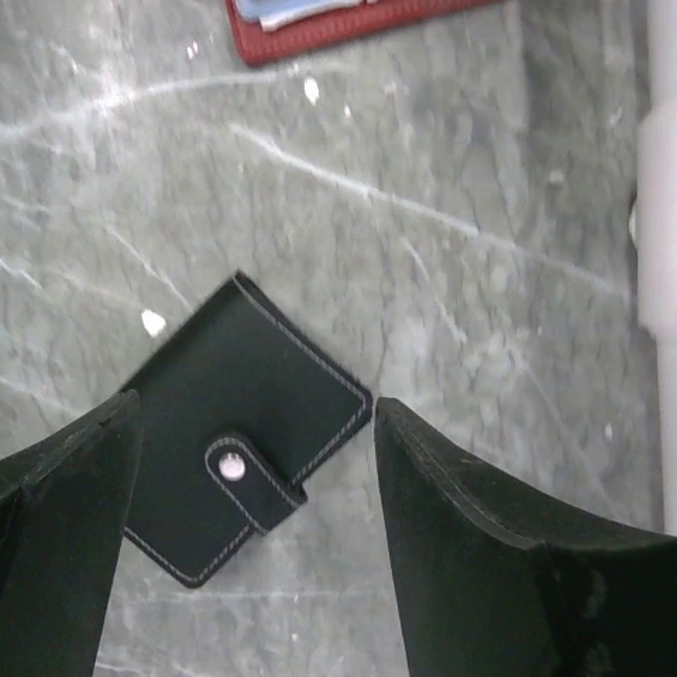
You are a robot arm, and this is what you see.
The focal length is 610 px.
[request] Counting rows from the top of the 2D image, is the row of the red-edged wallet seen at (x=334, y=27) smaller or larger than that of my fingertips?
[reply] smaller
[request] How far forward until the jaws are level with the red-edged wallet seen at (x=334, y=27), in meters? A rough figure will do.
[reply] 0.14
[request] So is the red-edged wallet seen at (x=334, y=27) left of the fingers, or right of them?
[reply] right
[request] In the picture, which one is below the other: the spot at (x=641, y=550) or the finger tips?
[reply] the spot at (x=641, y=550)
